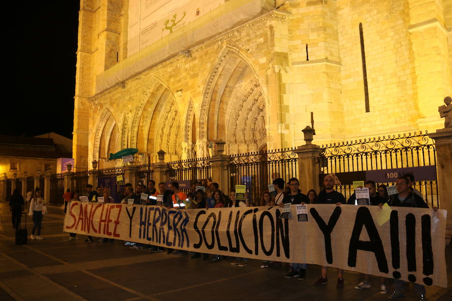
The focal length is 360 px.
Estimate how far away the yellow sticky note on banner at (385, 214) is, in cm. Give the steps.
Endpoints: (386, 203), (380, 225)
Real span ≈ 29.5 cm
Span in the image = sqrt((386 - 380)^2 + (225 - 203)^2) = 23 px
Depth = focal length * real span / span in the image = 360 * 29.5 / 23 = 461.7 cm
